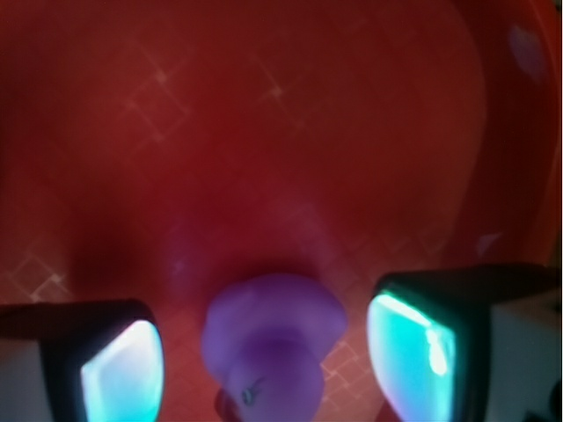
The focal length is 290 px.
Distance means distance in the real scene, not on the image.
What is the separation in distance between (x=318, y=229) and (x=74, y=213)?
0.057 m

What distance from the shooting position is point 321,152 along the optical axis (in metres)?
0.066

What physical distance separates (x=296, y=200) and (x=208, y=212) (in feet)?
0.067

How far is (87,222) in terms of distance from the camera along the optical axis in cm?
6.5

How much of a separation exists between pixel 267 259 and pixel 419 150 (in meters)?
0.045

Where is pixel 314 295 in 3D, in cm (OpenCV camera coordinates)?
(1.0, 1.7, 6.1)

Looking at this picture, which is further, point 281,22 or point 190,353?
point 190,353

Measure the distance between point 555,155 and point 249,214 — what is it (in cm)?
7.0

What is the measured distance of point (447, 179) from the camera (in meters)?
0.071

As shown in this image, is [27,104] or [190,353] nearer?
[27,104]

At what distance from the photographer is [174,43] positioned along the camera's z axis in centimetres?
5.6

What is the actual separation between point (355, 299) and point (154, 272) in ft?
0.174

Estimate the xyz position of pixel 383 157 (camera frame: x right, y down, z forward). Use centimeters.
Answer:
(2.7, -1.3, 6.7)

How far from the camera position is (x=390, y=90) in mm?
63

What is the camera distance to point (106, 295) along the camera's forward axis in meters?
0.071

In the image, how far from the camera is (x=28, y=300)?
0.229 feet

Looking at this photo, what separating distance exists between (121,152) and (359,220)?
5.7 cm

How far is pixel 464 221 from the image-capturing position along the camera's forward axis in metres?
0.074

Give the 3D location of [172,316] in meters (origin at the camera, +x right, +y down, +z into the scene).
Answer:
(-0.025, 0.026, 0.074)

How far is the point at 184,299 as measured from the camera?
7.3 cm
